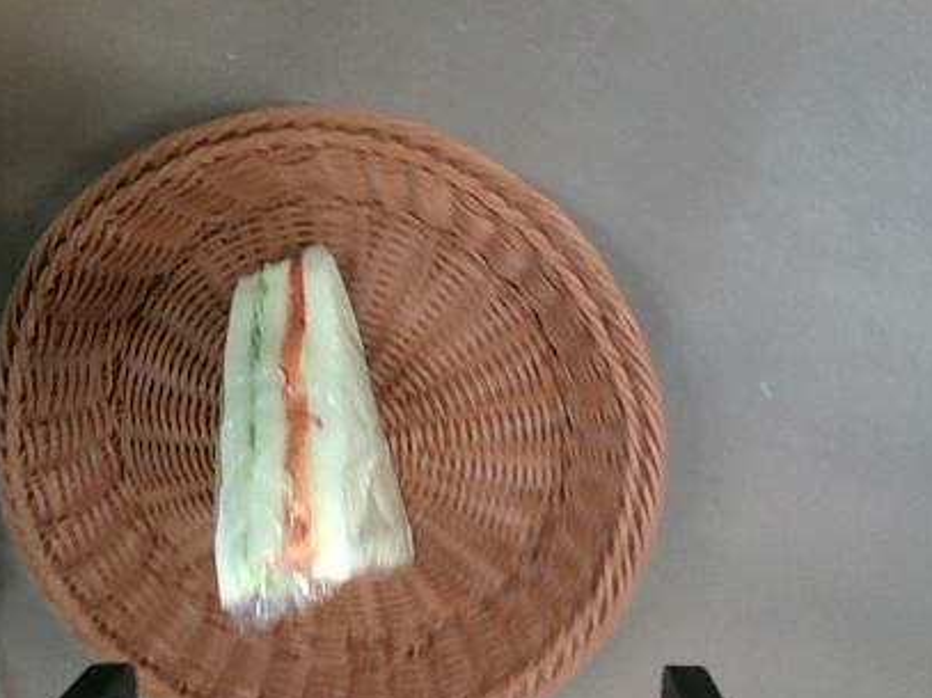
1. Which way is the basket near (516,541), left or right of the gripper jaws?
Right
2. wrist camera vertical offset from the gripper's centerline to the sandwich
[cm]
Up by 0.6 centimeters
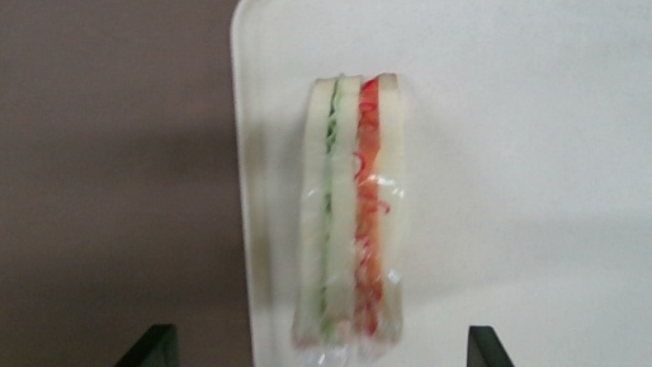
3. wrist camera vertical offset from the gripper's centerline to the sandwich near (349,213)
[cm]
Up by 2.3 centimeters
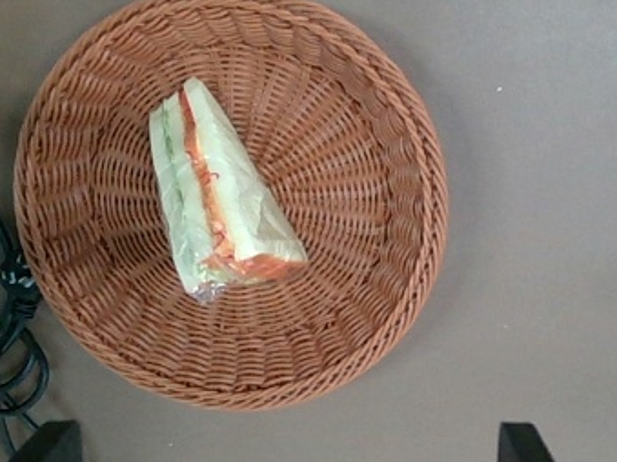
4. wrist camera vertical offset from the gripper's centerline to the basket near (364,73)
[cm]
Up by 8.9 centimeters
